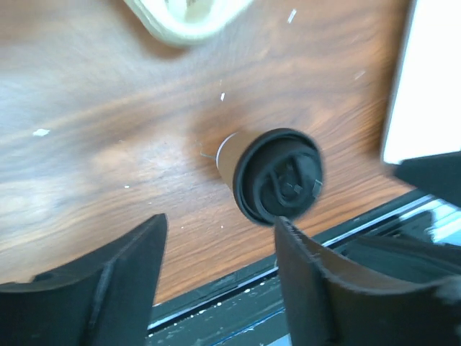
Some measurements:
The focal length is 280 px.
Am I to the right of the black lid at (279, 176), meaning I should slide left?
no
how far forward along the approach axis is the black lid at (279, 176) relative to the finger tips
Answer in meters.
~0.076m
